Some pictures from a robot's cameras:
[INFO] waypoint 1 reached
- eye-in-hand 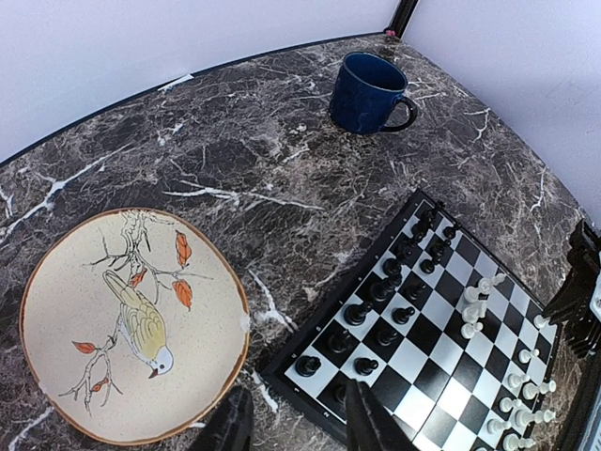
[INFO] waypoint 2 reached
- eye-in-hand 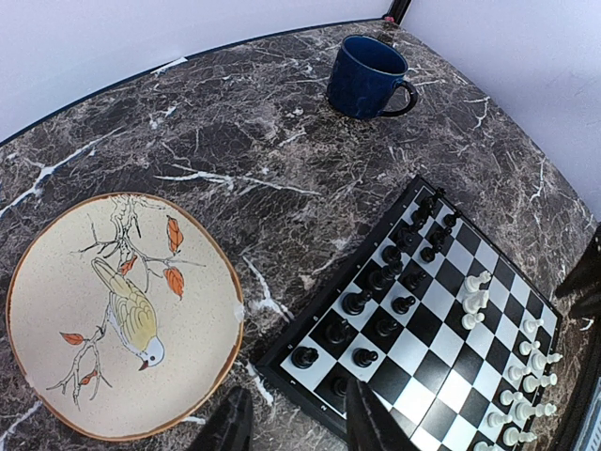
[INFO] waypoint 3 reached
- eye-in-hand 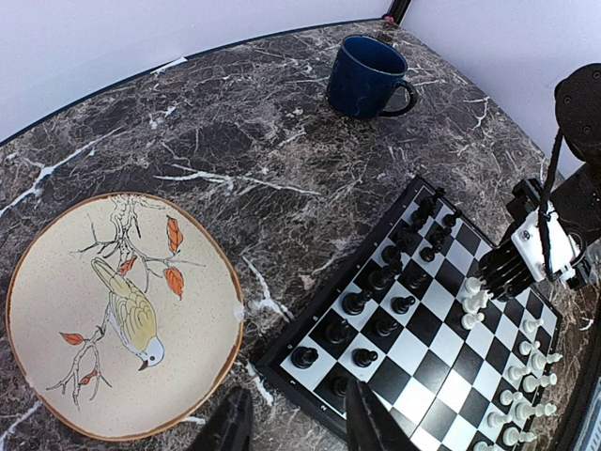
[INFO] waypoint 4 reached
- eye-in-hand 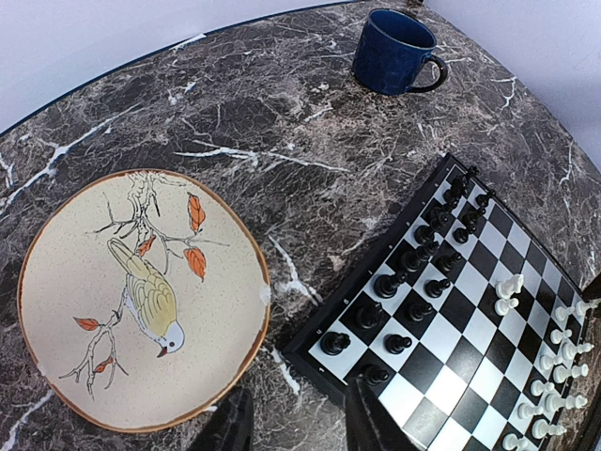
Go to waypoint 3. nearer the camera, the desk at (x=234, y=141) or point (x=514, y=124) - The desk at (x=234, y=141).
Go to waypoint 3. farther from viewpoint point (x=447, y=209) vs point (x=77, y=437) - Point (x=447, y=209).
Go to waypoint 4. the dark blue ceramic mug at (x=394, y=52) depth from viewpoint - 31.5 centimeters.
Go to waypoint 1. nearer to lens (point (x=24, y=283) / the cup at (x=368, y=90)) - Point (x=24, y=283).
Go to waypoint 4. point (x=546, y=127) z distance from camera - 44.5 centimeters.
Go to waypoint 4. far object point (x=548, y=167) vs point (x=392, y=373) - Point (x=548, y=167).
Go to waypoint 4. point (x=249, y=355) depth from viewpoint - 20.1 centimeters.
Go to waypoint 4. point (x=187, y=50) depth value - 36.3 centimeters.
